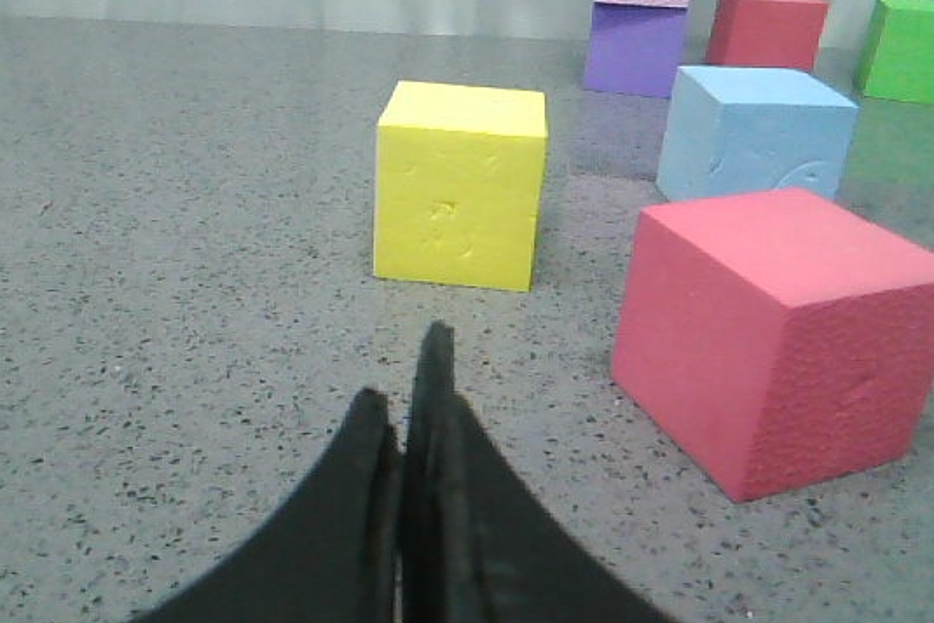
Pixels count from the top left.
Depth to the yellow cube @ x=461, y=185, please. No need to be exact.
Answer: 31 cm
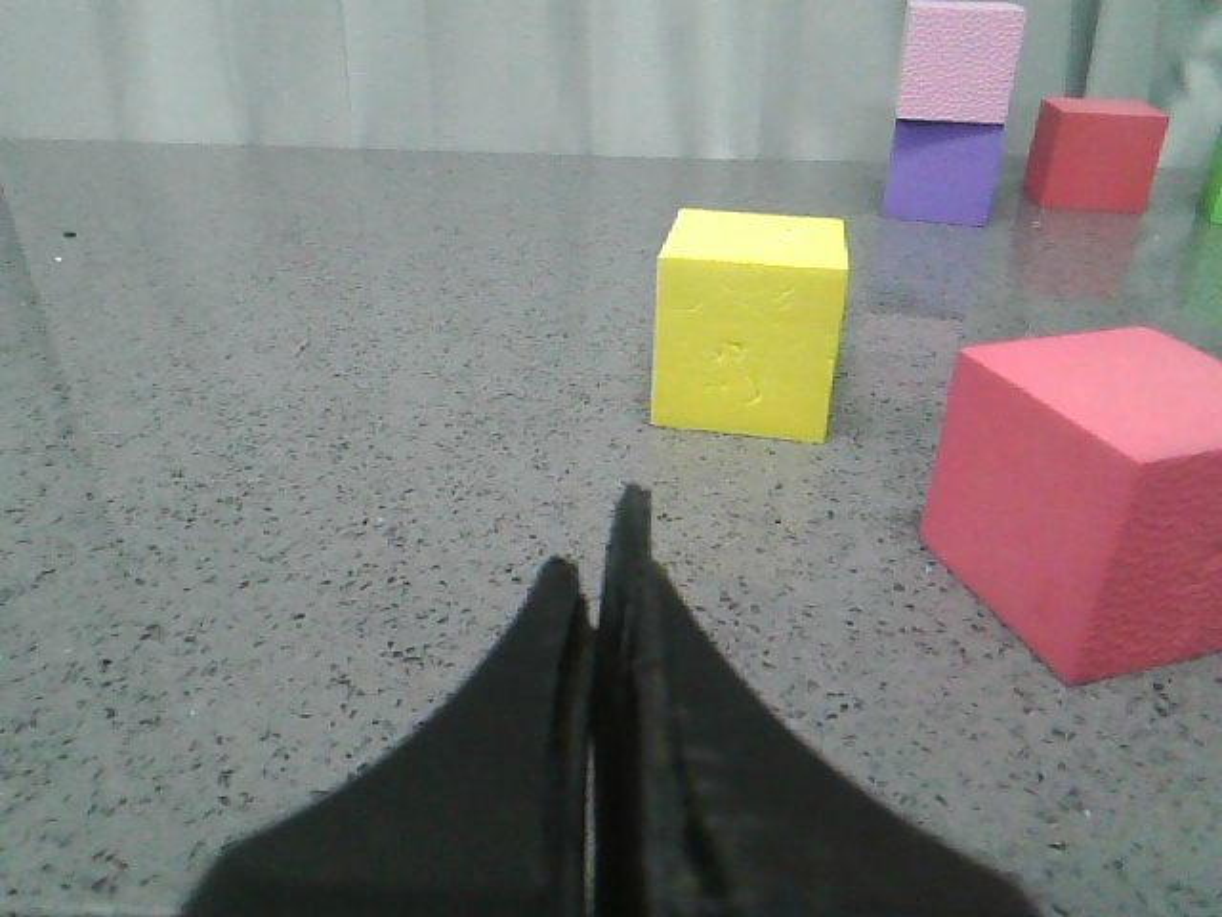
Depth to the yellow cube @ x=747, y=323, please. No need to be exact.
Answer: 30 cm
